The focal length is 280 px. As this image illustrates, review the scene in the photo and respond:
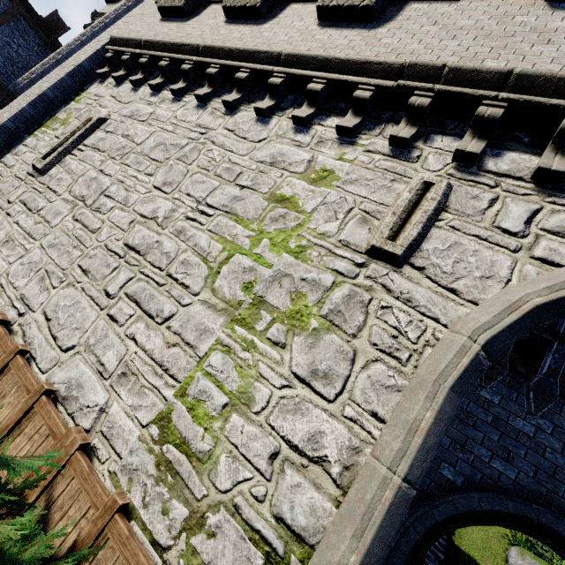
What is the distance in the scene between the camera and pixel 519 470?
171 inches

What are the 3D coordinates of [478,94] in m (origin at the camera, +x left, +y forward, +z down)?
(-2.85, 4.12, -2.75)

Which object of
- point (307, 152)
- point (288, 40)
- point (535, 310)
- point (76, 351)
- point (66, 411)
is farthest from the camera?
point (288, 40)

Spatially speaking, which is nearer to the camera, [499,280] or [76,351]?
[499,280]

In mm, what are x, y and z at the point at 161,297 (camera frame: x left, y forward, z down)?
(1908, 4441, 243)

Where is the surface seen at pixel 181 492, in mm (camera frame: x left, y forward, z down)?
(1107, 3094, 2296)

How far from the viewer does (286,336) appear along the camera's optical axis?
3.61 meters

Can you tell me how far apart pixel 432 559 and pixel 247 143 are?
589 inches

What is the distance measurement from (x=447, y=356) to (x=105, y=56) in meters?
12.5

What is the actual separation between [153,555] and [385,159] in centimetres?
588

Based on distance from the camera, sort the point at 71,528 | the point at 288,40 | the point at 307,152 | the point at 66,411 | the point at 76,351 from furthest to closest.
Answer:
the point at 288,40
the point at 307,152
the point at 76,351
the point at 66,411
the point at 71,528

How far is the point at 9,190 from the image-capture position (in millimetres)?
7312

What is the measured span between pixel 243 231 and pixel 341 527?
387 cm

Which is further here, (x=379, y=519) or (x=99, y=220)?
(x=99, y=220)

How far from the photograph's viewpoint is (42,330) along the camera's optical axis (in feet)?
15.6

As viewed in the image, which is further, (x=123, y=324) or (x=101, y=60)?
(x=101, y=60)

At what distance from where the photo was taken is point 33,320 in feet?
16.1

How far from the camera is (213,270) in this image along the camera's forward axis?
175 inches

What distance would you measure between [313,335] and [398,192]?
2.50 meters

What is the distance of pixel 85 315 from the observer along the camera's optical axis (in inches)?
184

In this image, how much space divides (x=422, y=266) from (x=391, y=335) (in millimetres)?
1004

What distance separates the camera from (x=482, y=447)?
459cm

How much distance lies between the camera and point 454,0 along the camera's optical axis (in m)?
5.30
